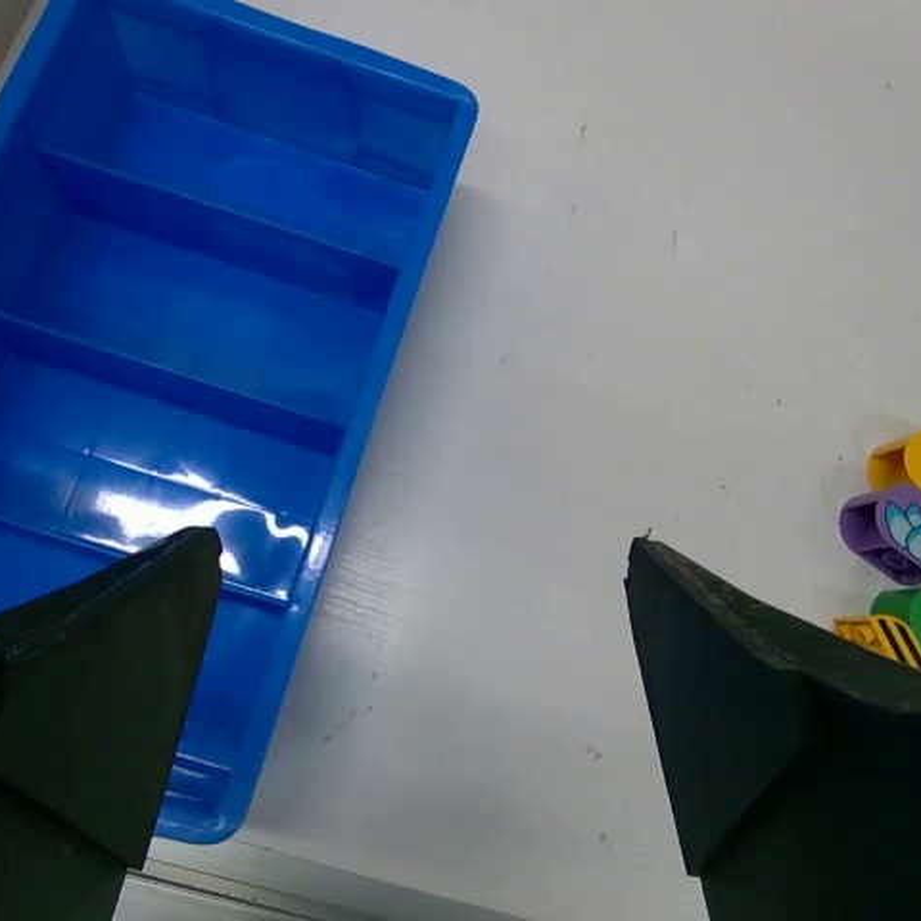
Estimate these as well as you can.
Must the jaws be moved left so they line up with the green curved brick at column 912, row 605? no
Tell me how much farther the gripper must advance to line up with the purple lego at column 898, row 528. Measure in millimetres. Roughly is fine. Digits only. 146
What is the depth gap between the gripper fingertips and the green curved brick at column 912, row 605, along the approach direction only, in millimetres? Roughly is fine. Digits only. 111
